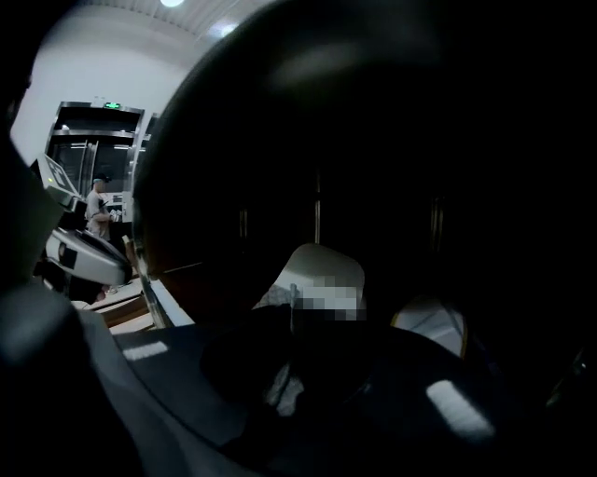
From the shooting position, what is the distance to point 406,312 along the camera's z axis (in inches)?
6.32

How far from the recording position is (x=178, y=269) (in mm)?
392
